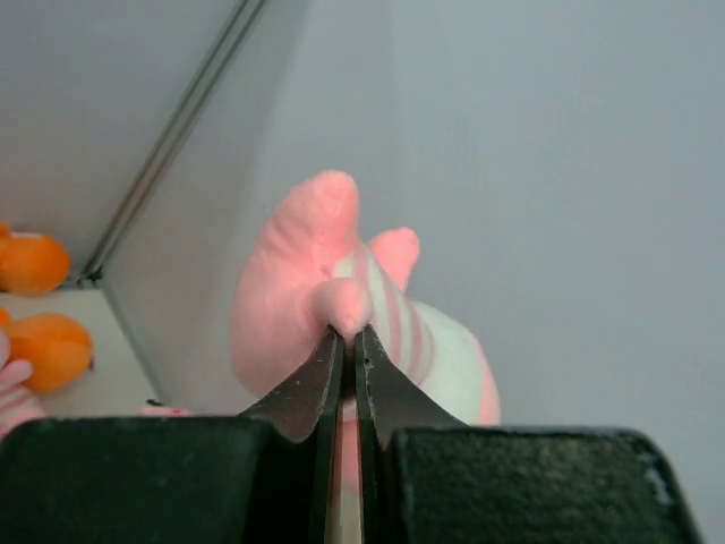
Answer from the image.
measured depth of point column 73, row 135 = 68.8 cm
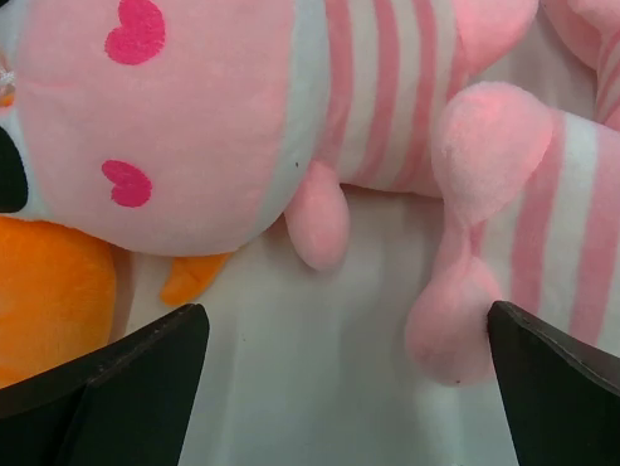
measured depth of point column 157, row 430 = 11.4 cm
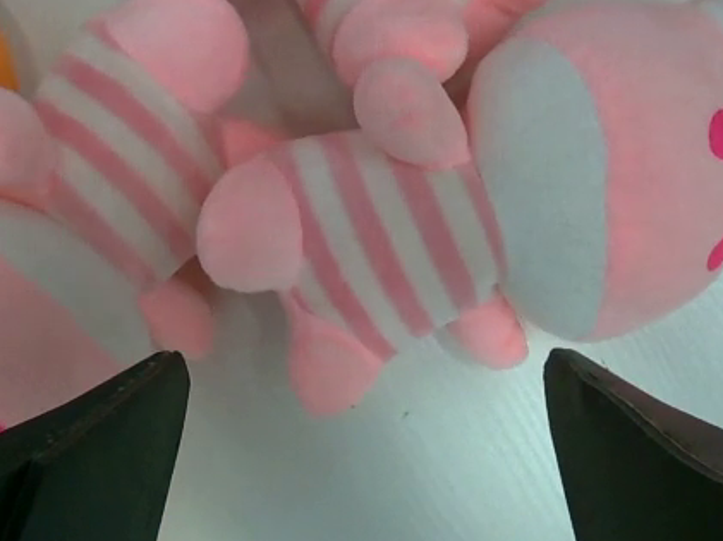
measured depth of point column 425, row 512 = 28.6 cm
